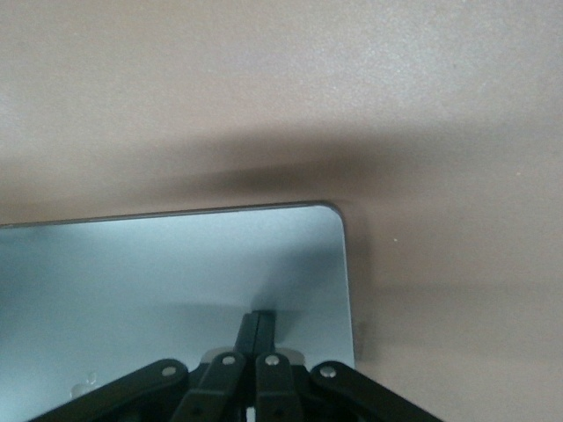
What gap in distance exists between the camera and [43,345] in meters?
0.197

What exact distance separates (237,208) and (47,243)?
0.349 feet

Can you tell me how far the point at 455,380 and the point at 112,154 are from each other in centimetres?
20.0

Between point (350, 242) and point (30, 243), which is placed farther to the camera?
point (30, 243)

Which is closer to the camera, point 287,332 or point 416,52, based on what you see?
point 416,52

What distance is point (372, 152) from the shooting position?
0.469 feet

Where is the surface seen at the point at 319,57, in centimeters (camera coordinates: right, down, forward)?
(1.5, -6.3, 13.7)

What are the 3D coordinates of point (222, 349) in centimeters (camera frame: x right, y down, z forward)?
(-3.0, 6.7, 16.6)

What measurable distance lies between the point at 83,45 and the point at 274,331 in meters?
0.160

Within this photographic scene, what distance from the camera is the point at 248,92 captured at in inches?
5.74

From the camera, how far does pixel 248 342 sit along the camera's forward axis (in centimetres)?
13.2

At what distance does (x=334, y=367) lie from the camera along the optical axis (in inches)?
4.30

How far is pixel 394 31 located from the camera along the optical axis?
0.426 feet

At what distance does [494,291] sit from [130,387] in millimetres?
148

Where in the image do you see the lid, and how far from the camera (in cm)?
[176,281], 16.8 cm

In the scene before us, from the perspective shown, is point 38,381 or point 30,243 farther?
point 38,381

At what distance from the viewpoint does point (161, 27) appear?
0.478ft

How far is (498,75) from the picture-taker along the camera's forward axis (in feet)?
0.418
